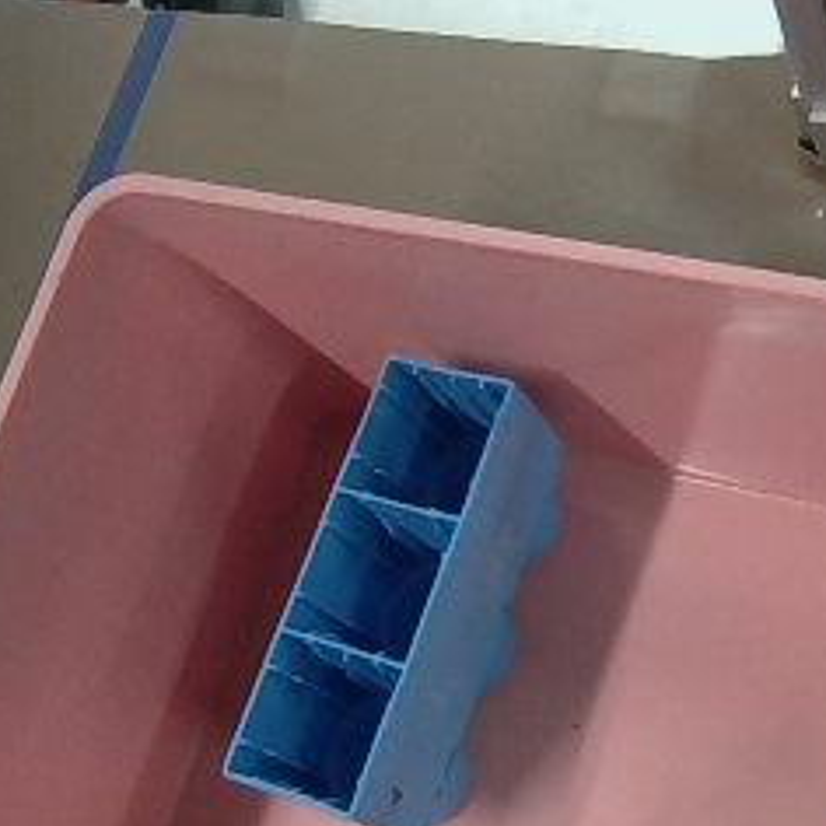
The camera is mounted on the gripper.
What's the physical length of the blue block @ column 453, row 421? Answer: 3.9 in
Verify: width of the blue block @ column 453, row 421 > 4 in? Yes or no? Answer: no
